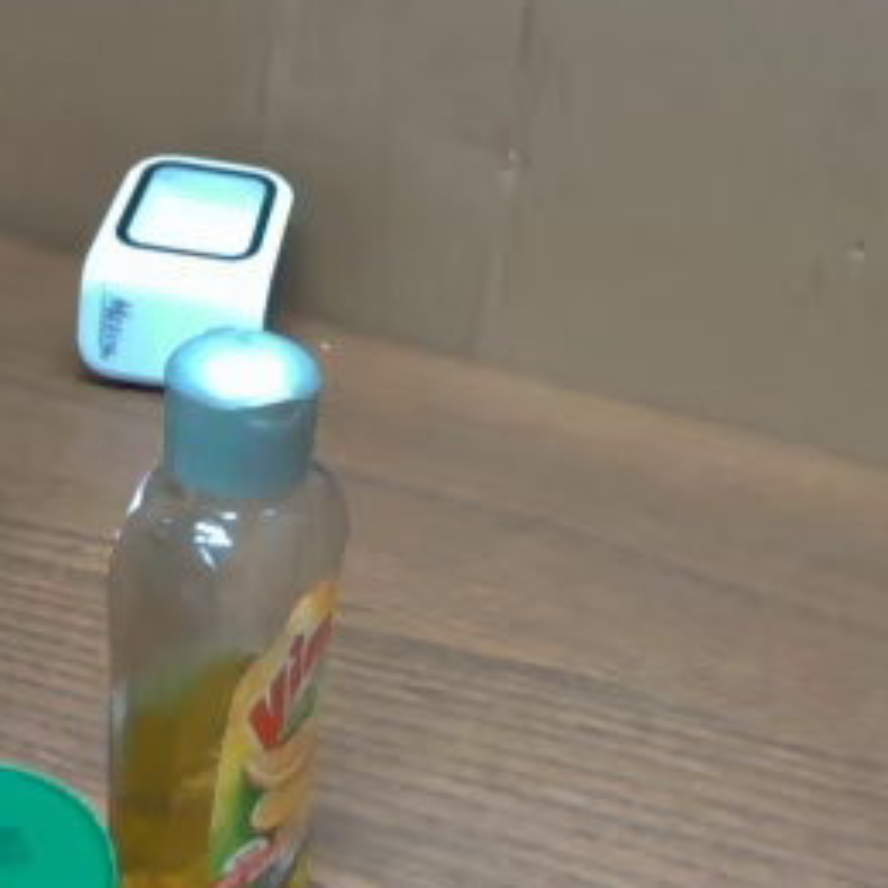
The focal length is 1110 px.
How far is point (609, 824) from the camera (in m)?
0.347
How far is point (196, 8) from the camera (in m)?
0.631
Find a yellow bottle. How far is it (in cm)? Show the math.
Location: (223, 575)
Edge pixels: (115, 655), (319, 678)
Span in pixels = √((319 − 115)² + (678 − 655)²) = 205 px
Real span ≈ 4.3 cm
Depth = focal length × real span ÷ span in pixels = 1110 × 4.3 ÷ 205 = 23.3 cm
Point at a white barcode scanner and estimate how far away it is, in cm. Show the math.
Location: (186, 251)
Edge pixels: (89, 249), (268, 294)
Span in pixels = √((268 − 89)² + (294 − 249)²) = 185 px
Real span ≈ 9.0 cm
Depth = focal length × real span ÷ span in pixels = 1110 × 9.0 ÷ 185 = 54.0 cm
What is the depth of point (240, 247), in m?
0.559
